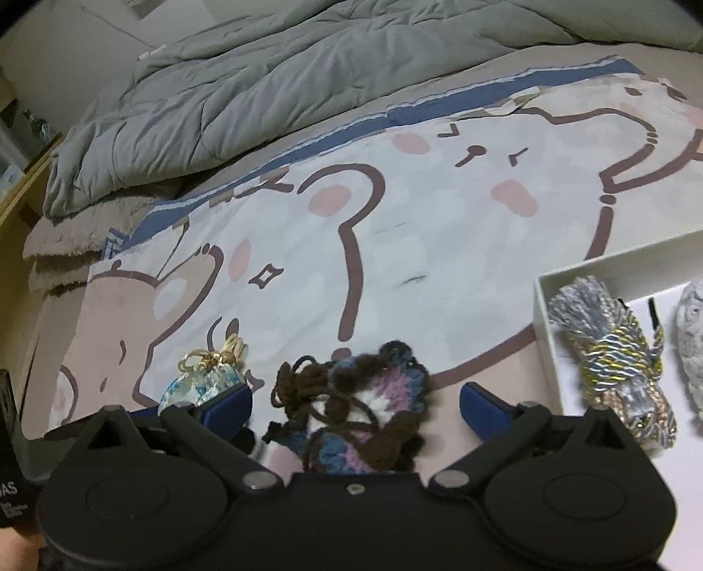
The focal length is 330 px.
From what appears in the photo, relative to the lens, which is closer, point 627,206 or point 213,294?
point 627,206

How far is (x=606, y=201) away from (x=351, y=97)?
0.42 m

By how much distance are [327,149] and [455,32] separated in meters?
0.33

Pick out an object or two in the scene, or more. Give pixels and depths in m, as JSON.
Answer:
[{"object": "satin pouch", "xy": [202, 387], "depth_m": 0.213}, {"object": "open white cardboard box", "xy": [615, 268], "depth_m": 0.129}]

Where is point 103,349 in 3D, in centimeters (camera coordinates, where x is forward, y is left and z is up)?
(36.4, 36.9, -6.3)

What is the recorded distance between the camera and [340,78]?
434 mm

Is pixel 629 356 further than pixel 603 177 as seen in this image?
No

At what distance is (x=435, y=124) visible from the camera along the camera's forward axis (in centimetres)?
30.9

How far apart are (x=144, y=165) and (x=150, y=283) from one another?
0.25 m

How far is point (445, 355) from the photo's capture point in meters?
0.19

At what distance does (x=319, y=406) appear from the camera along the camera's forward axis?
15.3 cm

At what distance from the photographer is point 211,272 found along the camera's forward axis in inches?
12.74

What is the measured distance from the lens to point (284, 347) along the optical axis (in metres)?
0.24

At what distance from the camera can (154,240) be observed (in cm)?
41.0

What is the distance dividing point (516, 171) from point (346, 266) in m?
0.17

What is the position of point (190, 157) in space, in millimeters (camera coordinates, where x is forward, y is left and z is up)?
(486, 302, 265)

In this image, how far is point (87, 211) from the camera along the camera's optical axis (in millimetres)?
472

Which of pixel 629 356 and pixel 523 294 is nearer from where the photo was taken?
pixel 629 356
